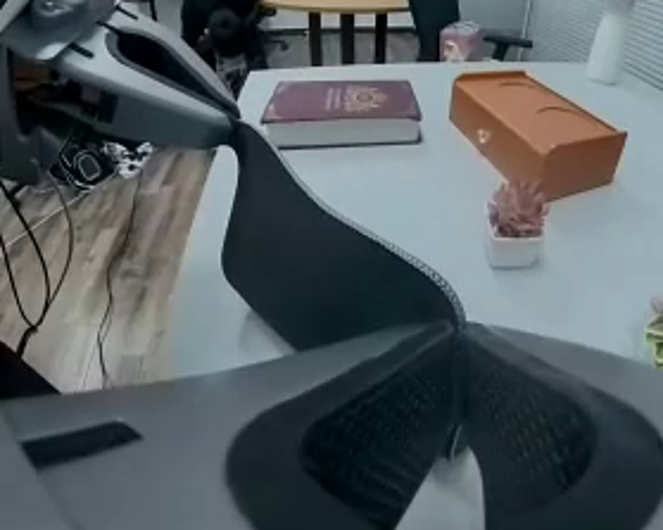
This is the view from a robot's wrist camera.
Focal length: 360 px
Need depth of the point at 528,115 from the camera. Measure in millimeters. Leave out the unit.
382
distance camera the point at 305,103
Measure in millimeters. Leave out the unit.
497
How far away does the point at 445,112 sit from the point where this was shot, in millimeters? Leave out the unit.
538
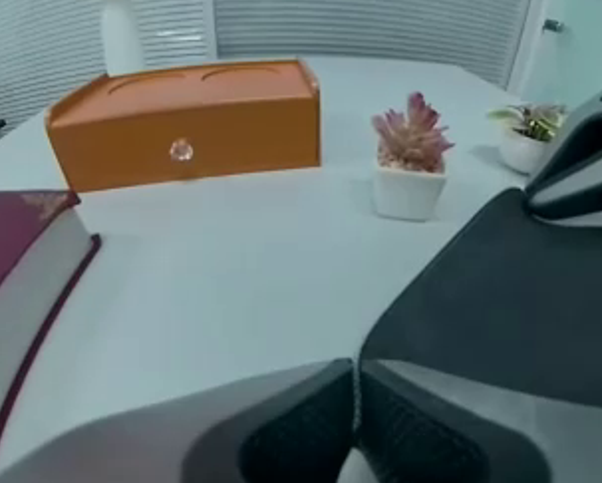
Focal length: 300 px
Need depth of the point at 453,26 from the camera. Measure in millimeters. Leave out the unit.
786
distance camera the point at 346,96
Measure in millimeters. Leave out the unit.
448
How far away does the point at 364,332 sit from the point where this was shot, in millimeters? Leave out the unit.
153
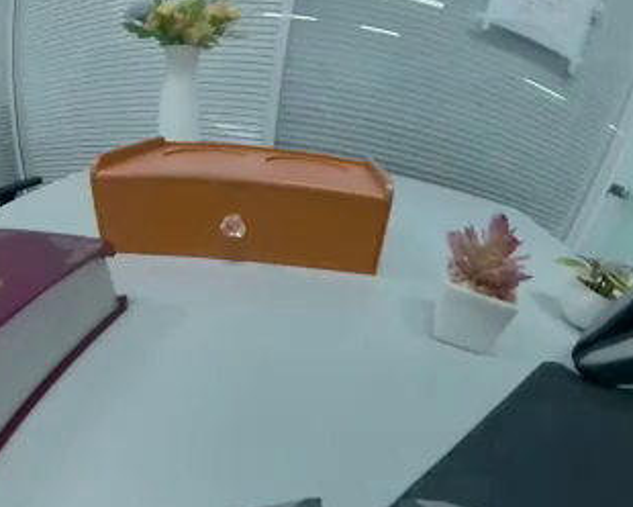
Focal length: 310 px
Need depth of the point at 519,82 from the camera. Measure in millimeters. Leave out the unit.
837
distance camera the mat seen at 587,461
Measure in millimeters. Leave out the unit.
98
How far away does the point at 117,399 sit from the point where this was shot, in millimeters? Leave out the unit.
128
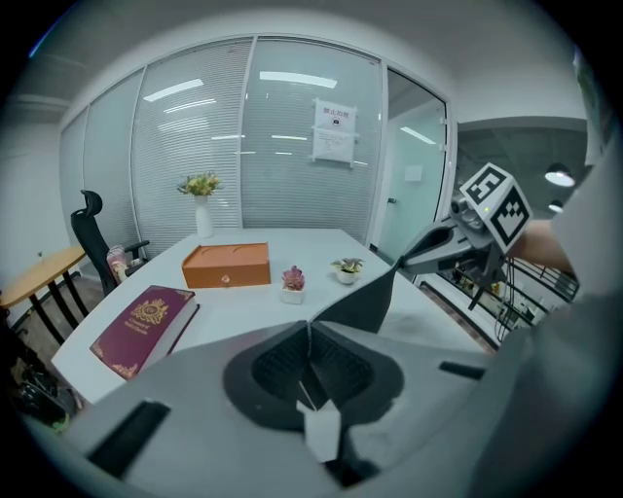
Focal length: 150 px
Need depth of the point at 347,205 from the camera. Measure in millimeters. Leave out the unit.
1181
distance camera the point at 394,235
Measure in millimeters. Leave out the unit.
2129
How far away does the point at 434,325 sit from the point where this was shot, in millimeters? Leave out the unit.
267
